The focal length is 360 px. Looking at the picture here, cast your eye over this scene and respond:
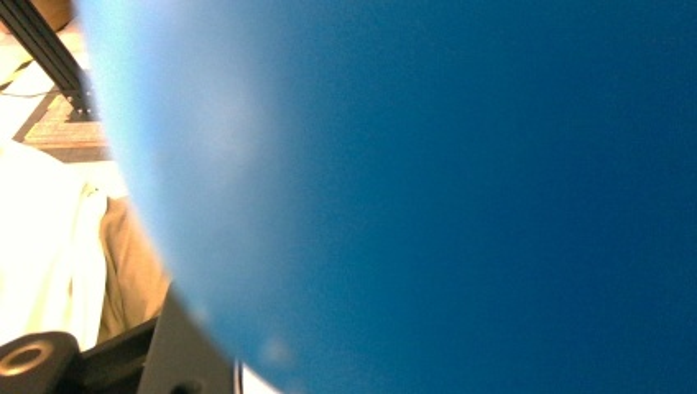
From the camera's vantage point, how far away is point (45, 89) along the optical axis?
174.1 cm

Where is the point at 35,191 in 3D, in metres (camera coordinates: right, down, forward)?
(-0.300, -0.005, 0.341)

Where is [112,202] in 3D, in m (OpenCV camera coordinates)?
(-0.261, 0.007, 0.394)

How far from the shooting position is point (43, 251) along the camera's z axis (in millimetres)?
309

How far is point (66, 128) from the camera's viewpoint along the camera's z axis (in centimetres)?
154.0

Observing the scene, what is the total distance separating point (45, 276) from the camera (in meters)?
0.301

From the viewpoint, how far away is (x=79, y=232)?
1.114ft

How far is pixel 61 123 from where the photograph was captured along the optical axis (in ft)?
5.130

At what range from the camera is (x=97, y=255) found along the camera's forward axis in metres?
0.336

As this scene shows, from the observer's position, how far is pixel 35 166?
35.8 cm

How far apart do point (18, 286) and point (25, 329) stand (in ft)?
0.119

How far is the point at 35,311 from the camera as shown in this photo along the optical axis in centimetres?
28.5

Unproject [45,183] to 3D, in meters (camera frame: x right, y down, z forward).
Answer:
(-0.300, -0.013, 0.351)
